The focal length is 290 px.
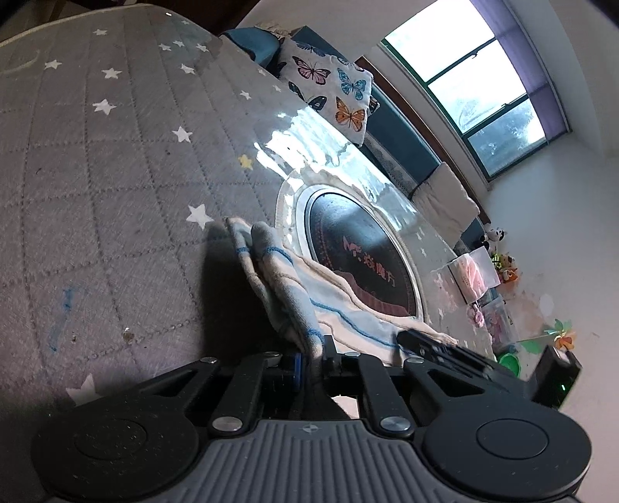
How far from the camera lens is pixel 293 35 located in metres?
1.298

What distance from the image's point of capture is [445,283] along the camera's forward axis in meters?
0.604

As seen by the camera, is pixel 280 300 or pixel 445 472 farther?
pixel 280 300

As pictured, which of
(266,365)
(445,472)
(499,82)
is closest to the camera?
(445,472)

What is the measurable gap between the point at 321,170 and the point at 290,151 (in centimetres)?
5.8

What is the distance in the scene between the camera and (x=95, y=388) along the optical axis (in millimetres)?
109

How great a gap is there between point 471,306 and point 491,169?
2758mm

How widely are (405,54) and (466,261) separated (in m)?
2.308

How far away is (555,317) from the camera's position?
1.595 metres

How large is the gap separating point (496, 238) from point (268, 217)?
2692 mm

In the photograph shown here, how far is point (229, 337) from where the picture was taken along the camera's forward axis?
18.7cm

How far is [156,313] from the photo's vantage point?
0.156m

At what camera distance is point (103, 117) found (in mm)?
176

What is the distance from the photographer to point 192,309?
0.578 feet

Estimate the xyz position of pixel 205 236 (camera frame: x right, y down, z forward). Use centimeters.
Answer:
(-8.3, -2.8, 21.0)

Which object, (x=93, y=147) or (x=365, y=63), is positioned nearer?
(x=93, y=147)

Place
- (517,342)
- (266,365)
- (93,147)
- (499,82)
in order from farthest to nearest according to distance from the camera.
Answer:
(499,82) > (517,342) > (93,147) > (266,365)

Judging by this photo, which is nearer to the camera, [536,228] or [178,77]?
[178,77]

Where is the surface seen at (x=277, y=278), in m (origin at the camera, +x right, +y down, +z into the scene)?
(-0.020, 0.004, 0.162)

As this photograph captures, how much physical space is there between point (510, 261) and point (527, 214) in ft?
1.868

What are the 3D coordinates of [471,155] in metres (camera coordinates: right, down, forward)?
(1.608, -1.189, 2.454)

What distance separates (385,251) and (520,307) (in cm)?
217.8

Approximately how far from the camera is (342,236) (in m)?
0.363
